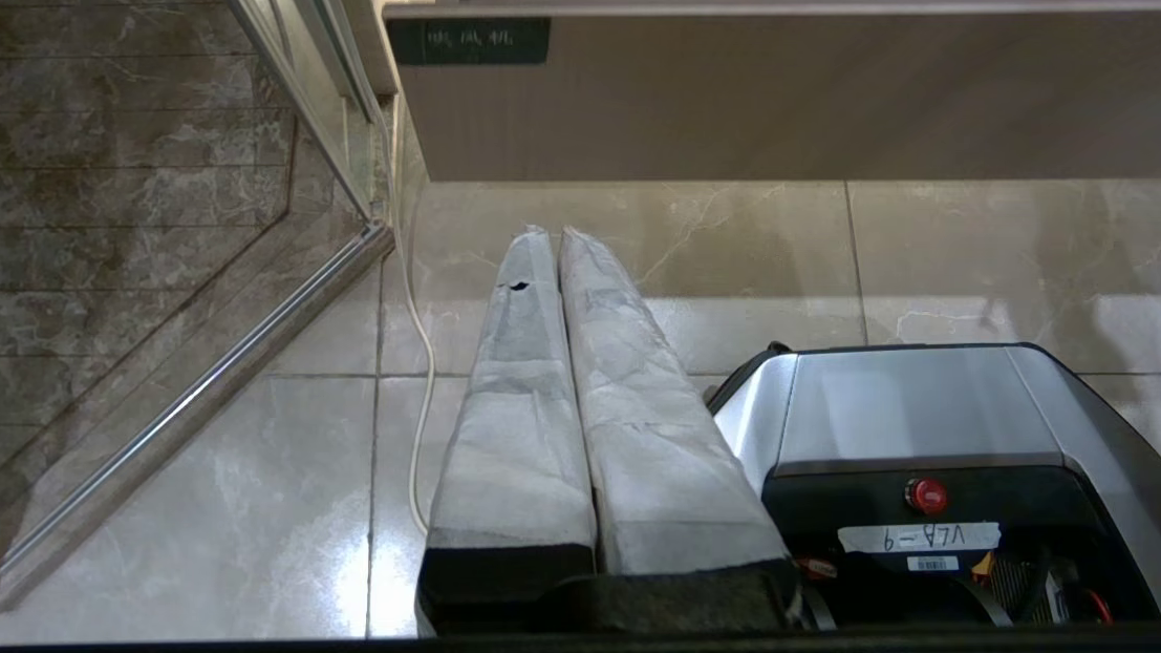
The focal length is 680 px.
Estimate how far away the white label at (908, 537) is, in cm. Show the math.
True size ≈ 12.5 cm
Edge pixels: (840, 540), (1000, 535)
Size in pixels = sqrt((1000 - 840)^2 + (540 - 535)^2) = 160 px
Distance = focal length * true size / size in pixels = 680 * 12.5 / 160 = 53.1 cm
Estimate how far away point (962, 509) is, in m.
0.54
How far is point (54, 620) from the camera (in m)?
0.75
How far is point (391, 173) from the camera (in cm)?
85.5
